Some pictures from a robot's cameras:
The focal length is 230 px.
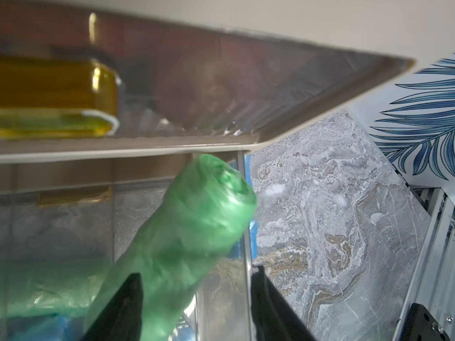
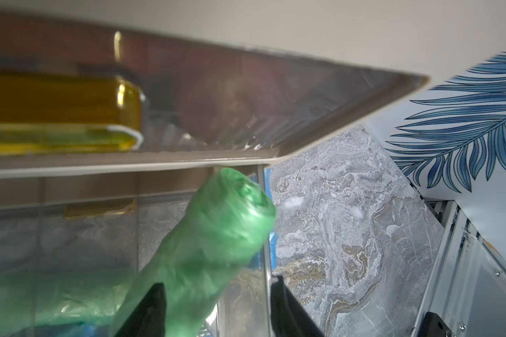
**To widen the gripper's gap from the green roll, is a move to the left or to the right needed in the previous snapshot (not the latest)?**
right

